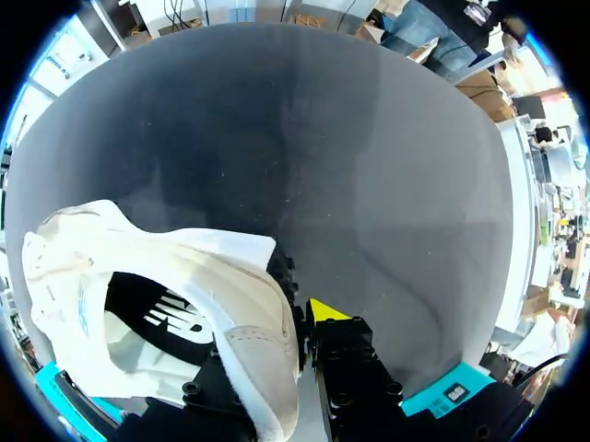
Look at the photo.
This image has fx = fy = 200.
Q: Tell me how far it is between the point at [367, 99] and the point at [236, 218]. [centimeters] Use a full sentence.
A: Measured in 3D, the distance from the point at [367, 99] to the point at [236, 218] is 19 cm.
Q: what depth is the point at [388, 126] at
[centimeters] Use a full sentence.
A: The point at [388, 126] lies at roughly 19 cm from the camera.
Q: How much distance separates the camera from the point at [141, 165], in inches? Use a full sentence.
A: The camera is separated from the point at [141, 165] by 6 in.
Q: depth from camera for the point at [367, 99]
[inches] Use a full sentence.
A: The depth of the point at [367, 99] is 7 in.
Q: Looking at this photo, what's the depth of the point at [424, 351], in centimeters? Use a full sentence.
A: Measured from the camera, the point at [424, 351] is 21 cm away.
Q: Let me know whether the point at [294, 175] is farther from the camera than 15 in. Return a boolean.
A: False
